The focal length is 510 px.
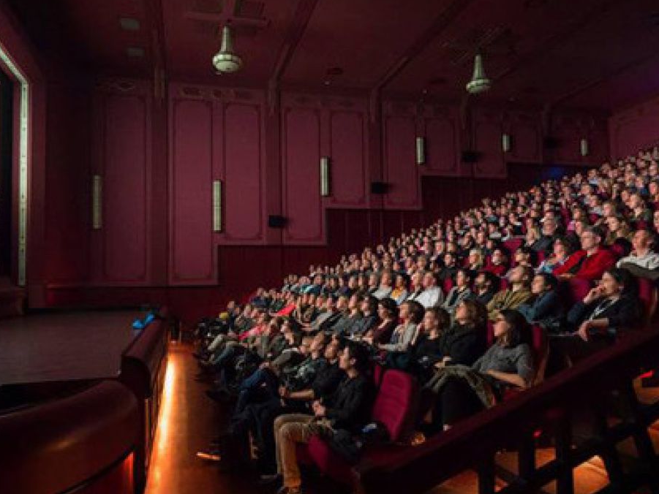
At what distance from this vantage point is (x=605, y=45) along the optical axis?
7.30m

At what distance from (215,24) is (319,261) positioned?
3.73 meters

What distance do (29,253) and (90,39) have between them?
298 cm

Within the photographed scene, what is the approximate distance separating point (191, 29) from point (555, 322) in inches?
208

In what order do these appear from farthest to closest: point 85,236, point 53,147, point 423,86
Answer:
point 423,86 > point 85,236 > point 53,147

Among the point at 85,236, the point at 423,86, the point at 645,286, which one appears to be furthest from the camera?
the point at 423,86

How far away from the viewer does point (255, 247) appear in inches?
303

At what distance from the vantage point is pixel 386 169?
858cm

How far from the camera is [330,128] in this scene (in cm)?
827

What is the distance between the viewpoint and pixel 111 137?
7065mm

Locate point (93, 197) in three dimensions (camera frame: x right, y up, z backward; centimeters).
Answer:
(-326, 68, -685)

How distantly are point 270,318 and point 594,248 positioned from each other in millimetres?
2417

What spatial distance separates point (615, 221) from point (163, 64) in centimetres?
584

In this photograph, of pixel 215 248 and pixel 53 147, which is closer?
pixel 53 147

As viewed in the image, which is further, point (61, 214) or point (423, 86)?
point (423, 86)

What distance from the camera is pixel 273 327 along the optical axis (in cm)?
404

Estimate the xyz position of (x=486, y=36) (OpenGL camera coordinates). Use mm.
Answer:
(1959, 2657, -6650)

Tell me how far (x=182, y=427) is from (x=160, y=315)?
881 millimetres

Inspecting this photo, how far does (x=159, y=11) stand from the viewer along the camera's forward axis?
5650 mm

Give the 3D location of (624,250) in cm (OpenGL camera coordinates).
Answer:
(190, -2, -348)

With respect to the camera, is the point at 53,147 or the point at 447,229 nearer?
the point at 53,147

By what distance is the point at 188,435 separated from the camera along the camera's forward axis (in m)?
2.89

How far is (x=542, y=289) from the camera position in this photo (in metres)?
3.09
